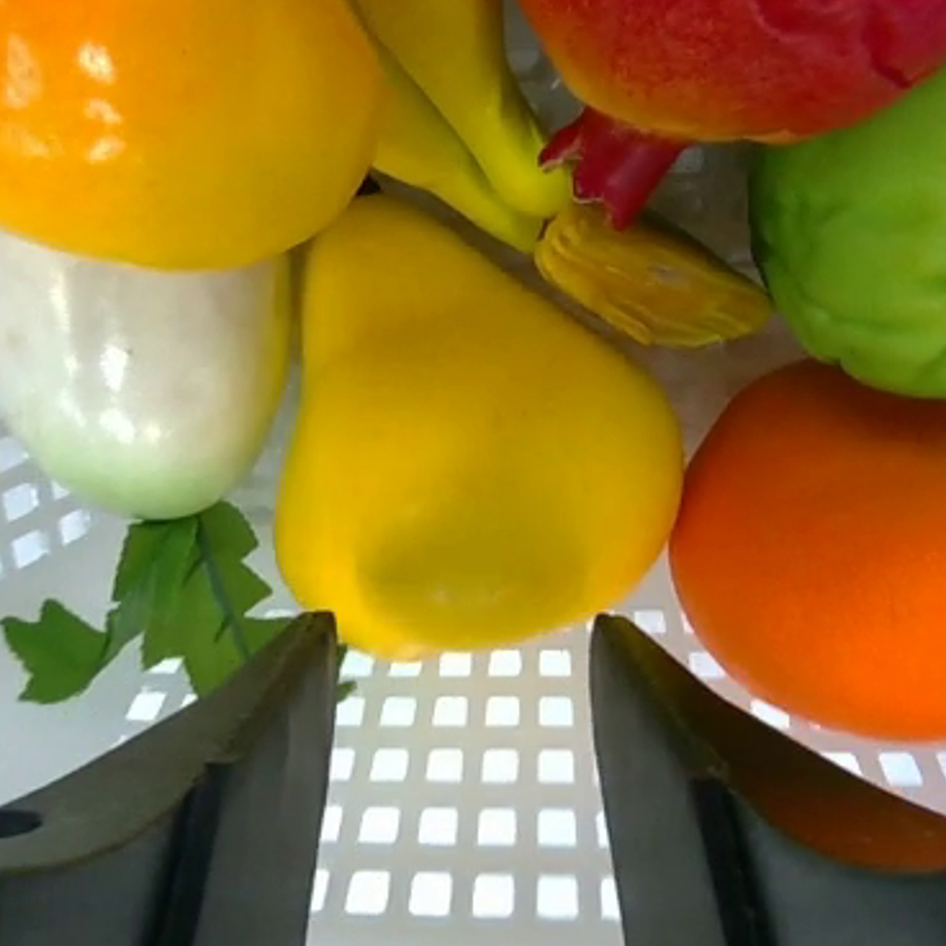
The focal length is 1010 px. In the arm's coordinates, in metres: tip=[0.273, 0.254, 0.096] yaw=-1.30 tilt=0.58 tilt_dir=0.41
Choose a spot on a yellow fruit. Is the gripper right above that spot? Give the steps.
Yellow fruit: at (487, 466)
Spot straight below the gripper: (467, 605)
Offset right in the picture ≈ 0.003 m
Offset up in the picture ≈ 0.021 m
Picture right, in the arm's axes = (cos(yaw), sin(yaw)) = (cos(-1.30), sin(-1.30)) = (0.267, -0.964)
Picture up, in the arm's axes = (-sin(yaw), cos(yaw)) = (0.964, 0.267)
Move = offset right * picture right + offset up * picture up = 0.003 * (0.267, -0.964) + 0.021 * (0.964, 0.267) = (0.021, 0.003) m
Goal = tip + move = (0.273, 0.254) + (0.021, 0.003) = (0.294, 0.257) m
Distance to move = sqrt(0.021^2 + 0.003^2) = 0.021 m
Lined up (within 0.02 m)? 0.021 >= 0.02, so no
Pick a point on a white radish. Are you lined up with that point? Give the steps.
White radish: at (137, 376)
Spot straight below the gripper: (467, 605)
Offset right in the picture ≈ -0.058 m
Offset up in the picture ≈ 0.034 m
Picture right, in the arm's axes = (cos(yaw), sin(yaw)) = (cos(-1.30), sin(-1.30)) = (0.267, -0.964)
Picture up, in the arm's axes = (-sin(yaw), cos(yaw)) = (0.964, 0.267)
Move = offset right * picture right + offset up * picture up = -0.058 * (0.267, -0.964) + 0.034 * (0.964, 0.267) = (0.017, 0.065) m
Goal = tip + move = (0.273, 0.254) + (0.017, 0.065) = (0.290, 0.319) m
Distance to move = sqrt(0.017^2 + 0.065^2) = 0.067 m
Lined up (within 0.02 m)? 0.067 >= 0.02, so no
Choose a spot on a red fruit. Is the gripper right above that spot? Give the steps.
Red fruit: at (764, 11)
Spot straight below the gripper: (467, 605)
Offset right in the picture ≈ 0.035 m
Offset up in the picture ≈ 0.081 m
Picture right, in the arm's axes = (cos(yaw), sin(yaw)) = (cos(-1.30), sin(-1.30)) = (0.267, -0.964)
Picture up, in the arm's axes = (-sin(yaw), cos(yaw)) = (0.964, 0.267)
Move = offset right * picture right + offset up * picture up = 0.035 * (0.267, -0.964) + 0.081 * (0.964, 0.267) = (0.087, -0.012) m
Goal = tip + move = (0.273, 0.254) + (0.087, -0.012) = (0.360, 0.242) m
Distance to move = sqrt(0.087^2 + (-0.012)^2) = 0.088 m
Lined up (within 0.02 m)? 0.088 >= 0.02, so no
